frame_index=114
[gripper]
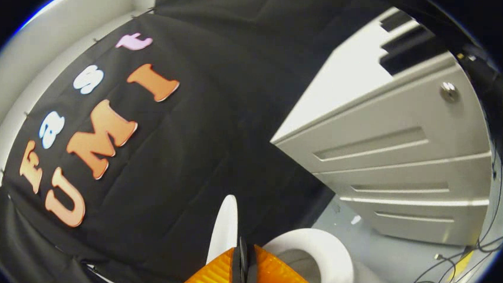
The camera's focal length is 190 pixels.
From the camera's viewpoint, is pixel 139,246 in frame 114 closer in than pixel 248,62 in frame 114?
yes
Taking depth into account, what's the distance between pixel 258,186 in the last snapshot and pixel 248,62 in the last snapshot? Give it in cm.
84.9
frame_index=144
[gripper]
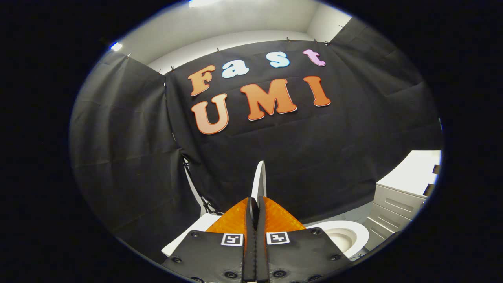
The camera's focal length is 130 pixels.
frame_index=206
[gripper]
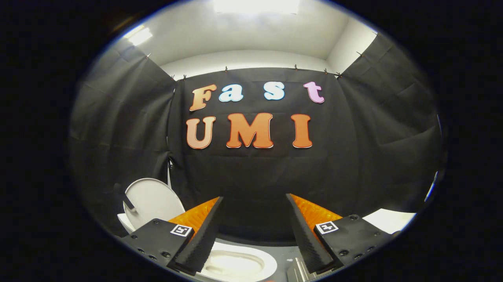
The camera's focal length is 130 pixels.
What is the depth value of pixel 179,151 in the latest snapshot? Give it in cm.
118.3
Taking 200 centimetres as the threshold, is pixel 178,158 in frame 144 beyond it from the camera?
no
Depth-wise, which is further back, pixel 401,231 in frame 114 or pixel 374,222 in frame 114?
pixel 374,222 in frame 114
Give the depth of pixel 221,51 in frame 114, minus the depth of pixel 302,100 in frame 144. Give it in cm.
18.2
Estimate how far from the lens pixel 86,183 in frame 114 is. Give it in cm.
73.3
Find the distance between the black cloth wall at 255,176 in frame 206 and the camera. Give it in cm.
99.7
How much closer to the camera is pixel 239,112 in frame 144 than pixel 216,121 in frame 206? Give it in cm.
15.6
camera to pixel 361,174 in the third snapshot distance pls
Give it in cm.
85.8
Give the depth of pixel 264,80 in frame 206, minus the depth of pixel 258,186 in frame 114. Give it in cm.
16.4
